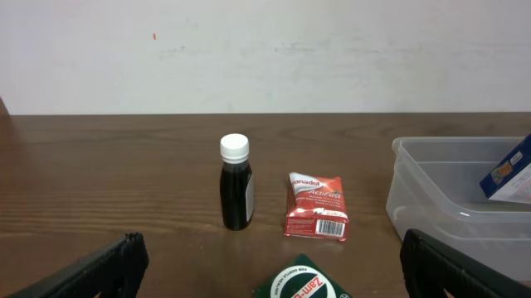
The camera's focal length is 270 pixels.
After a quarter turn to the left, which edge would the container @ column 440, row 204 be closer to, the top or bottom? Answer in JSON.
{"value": "top"}
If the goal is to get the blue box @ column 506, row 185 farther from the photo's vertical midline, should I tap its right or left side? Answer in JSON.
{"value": "left"}
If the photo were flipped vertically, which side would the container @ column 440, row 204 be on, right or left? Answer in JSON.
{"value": "right"}
